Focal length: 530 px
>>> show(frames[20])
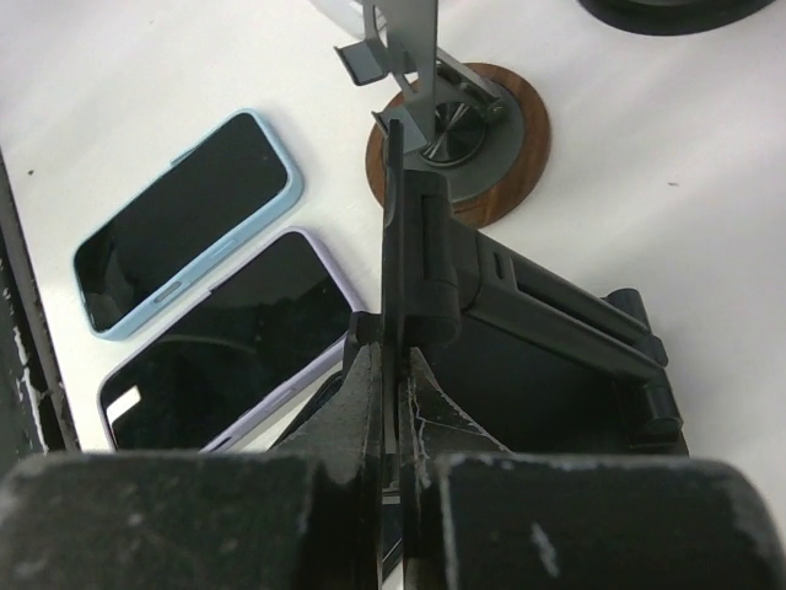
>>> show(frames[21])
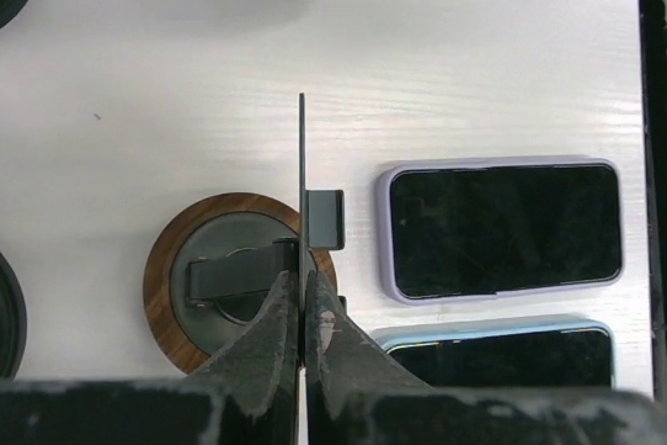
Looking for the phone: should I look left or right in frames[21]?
right
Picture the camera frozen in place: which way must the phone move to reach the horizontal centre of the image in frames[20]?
right
